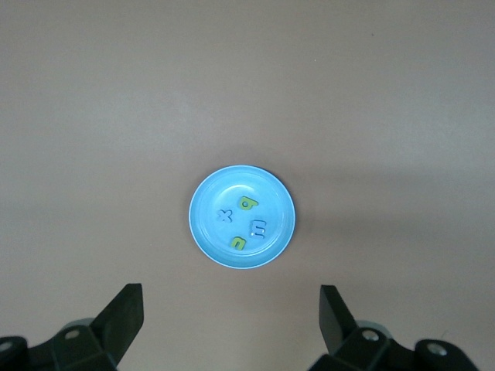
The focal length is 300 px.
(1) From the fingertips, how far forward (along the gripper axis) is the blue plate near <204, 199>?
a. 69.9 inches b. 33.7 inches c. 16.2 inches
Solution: c. 16.2 inches
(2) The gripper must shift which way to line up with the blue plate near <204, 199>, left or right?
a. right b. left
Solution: b. left
